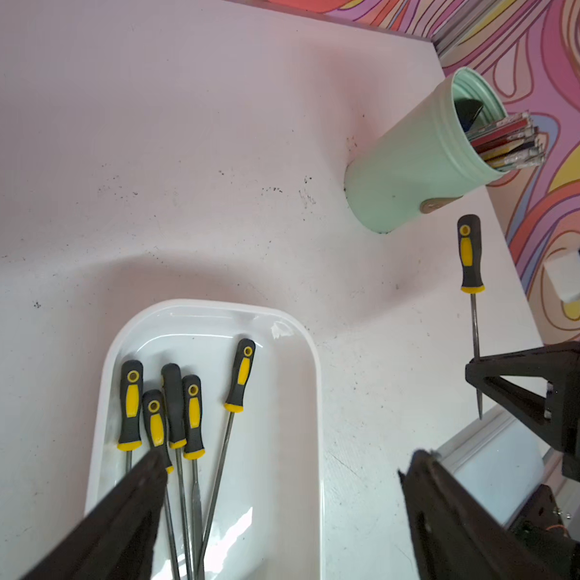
The forward offset of the mint-green cup seen at (423, 166) from the gripper's fingertips along the tool axis is 287 mm.
In the eye-in-hand camera, the up/down gap between the gripper's aim and the mint-green cup seen at (423, 166) is 40 mm up.
Centering the tool tip on the mint-green cup seen at (423, 166) calls for a sideways translation of 143 mm to the right.
